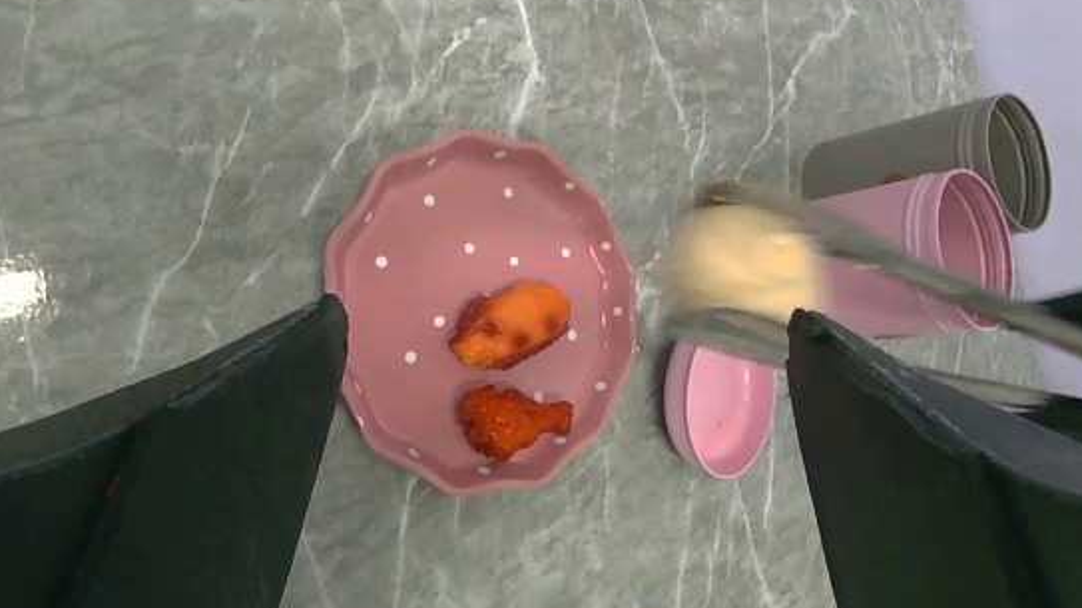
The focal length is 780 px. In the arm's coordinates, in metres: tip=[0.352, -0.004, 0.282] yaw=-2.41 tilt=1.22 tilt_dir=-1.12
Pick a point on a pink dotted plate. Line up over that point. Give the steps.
Pink dotted plate: pixel (475, 214)
Where the gripper would land: (227, 378)
Error right in the image ~ 0.117 m
Error up in the image ~ 0.096 m
Image right, in the arm's axes = (cos(yaw), sin(yaw)) = (cos(-2.41), sin(-2.41)) = (-0.744, -0.668)
Image up, in the arm's axes = (-sin(yaw), cos(yaw)) = (0.668, -0.744)
Move = error right * image right + error up * image up = 0.117 * (-0.744, -0.668) + 0.096 * (0.668, -0.744) = (-0.023, -0.150) m
Target = tip + move = (0.352, -0.004) + (-0.023, -0.150) = (0.329, -0.154) m
Distance to move = sqrt((-0.023)**2 + (-0.150)**2) = 0.152 m
Lined up before moving (within 0.02 m)? 0.152 >= 0.02, so no
